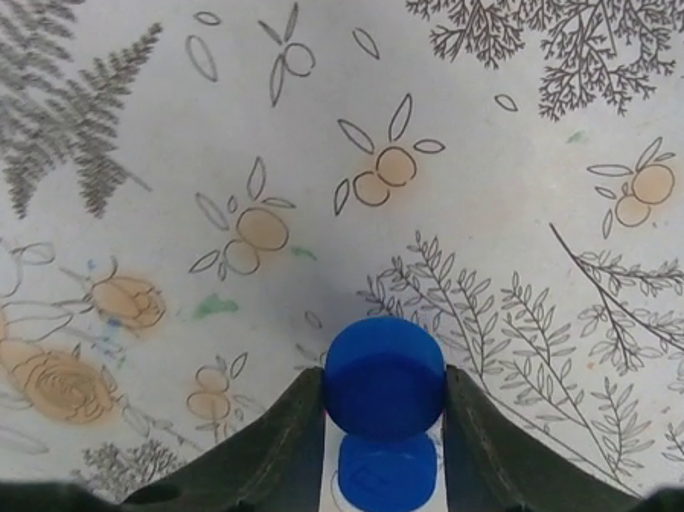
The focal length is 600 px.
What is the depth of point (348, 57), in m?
0.128
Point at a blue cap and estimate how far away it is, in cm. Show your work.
Position in the image: (386, 364)
Endpoints: (323, 379), (445, 379)
Apparent size = 445 − 323 = 122 px
True size ≈ 2.8 cm
Depth = focal length × true size ÷ apparent size = 600 × 2.8 ÷ 122 = 13.8 cm
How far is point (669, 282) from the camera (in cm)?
15.4
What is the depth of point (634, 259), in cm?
15.1
